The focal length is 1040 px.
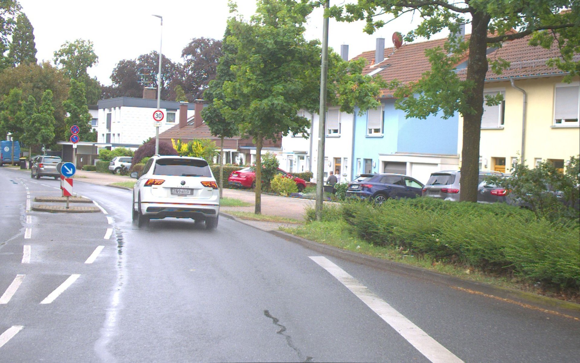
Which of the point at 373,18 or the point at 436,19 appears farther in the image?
the point at 436,19

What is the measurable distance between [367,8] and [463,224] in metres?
8.78

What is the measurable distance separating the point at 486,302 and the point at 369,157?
41167 millimetres

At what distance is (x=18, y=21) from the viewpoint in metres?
25.5

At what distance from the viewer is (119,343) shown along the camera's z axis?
8.67 meters

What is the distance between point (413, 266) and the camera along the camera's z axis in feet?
46.3

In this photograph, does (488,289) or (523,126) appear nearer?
(488,289)

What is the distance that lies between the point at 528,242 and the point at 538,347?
123 inches

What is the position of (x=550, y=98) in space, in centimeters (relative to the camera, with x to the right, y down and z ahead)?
(969, -289, 3822)

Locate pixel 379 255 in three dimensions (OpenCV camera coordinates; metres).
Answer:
(1.38, 1.16, 15.67)

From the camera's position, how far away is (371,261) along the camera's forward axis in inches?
607

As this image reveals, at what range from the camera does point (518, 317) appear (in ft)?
34.5

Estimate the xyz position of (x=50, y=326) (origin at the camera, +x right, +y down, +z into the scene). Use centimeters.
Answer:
(-220, 136, 958)

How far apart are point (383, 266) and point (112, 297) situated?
4.81 m

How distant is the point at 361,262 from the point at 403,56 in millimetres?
43288

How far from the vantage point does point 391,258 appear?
15237 mm

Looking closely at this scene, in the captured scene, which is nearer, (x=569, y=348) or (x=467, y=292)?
(x=569, y=348)

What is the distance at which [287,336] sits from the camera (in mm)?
9077

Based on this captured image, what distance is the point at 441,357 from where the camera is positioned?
8.18m

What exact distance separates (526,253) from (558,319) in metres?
1.43

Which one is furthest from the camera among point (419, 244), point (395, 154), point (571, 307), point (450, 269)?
point (395, 154)

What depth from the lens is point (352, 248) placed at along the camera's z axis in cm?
1680

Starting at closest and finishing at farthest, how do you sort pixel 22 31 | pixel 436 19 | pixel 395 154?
pixel 436 19
pixel 22 31
pixel 395 154
